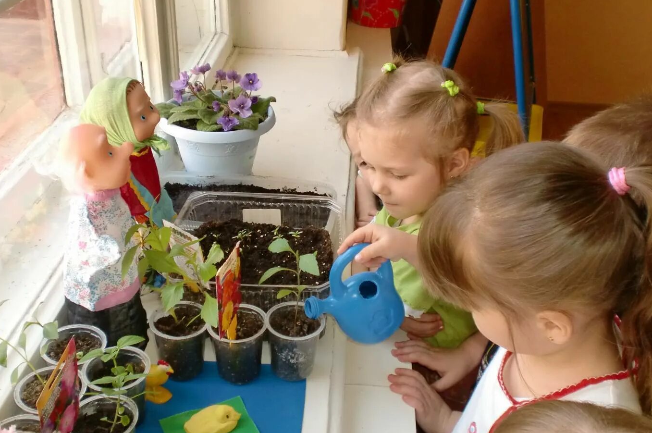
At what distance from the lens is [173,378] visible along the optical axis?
967mm

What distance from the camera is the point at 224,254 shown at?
1.12 metres

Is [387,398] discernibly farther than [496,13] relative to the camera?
No

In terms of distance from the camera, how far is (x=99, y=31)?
1277 millimetres

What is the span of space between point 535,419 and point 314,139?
4.02 ft

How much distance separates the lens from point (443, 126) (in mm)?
1114

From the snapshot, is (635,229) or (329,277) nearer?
(635,229)

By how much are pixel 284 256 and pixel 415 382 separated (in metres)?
0.32

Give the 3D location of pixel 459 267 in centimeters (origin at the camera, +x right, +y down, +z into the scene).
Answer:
(16, 6, 77)

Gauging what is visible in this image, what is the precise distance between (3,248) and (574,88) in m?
3.23

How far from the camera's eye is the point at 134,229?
84cm

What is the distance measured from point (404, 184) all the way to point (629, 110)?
0.41m

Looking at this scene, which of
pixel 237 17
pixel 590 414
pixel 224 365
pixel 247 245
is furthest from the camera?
pixel 237 17

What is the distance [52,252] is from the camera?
3.49ft

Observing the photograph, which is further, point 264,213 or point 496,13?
point 496,13

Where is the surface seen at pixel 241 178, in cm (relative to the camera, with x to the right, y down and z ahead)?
(-18, -8, 137)

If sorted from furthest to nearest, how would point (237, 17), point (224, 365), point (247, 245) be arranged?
point (237, 17) → point (247, 245) → point (224, 365)

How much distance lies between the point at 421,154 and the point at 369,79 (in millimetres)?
1014

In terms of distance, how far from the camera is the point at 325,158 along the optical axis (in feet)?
5.23

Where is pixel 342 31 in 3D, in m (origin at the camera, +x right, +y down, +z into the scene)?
(0.06, -0.62, 2.11)

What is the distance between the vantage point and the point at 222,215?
1.31 metres

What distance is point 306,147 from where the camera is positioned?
1629mm

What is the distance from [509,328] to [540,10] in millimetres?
2014
